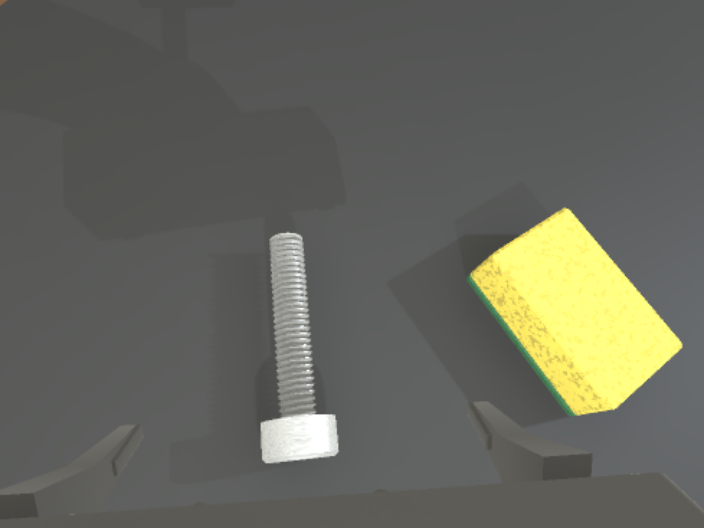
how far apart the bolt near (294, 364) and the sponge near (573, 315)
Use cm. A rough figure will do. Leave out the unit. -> 16
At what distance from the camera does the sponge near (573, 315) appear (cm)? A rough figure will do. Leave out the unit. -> 28
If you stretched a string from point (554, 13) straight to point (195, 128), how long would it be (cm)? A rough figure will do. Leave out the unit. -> 34
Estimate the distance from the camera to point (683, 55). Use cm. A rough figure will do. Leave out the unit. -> 46
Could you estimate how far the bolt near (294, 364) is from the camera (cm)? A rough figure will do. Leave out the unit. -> 25
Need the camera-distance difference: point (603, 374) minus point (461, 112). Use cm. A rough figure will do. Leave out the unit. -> -11
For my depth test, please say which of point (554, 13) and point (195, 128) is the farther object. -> point (554, 13)
